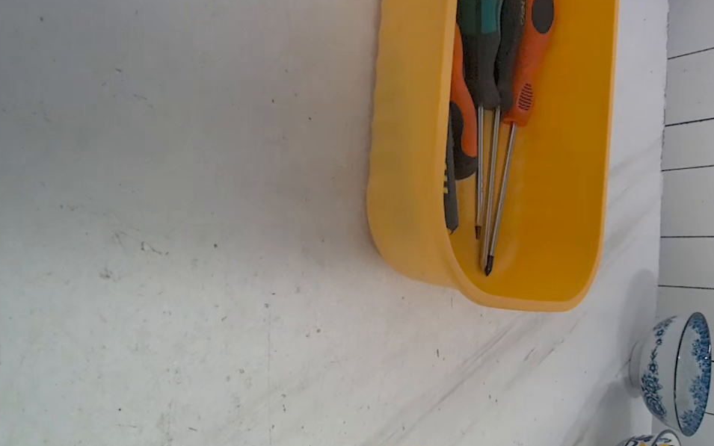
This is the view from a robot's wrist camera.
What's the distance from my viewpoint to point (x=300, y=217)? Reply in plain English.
Somewhere near 24.9 centimeters.
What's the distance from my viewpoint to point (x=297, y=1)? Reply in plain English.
Somewhere near 25.1 centimeters.
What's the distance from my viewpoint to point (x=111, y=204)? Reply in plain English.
Somewhere near 19.6 centimeters.
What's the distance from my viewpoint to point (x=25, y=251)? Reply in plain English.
Somewhere near 17.9 centimeters.
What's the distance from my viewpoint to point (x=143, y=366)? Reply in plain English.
Somewhere near 20.1 centimeters.
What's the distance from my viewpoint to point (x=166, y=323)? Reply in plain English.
Somewhere near 20.7 centimeters.
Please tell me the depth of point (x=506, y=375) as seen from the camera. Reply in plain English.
Around 36.0 centimeters.
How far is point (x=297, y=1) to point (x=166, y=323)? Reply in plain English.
approx 15.0 centimeters
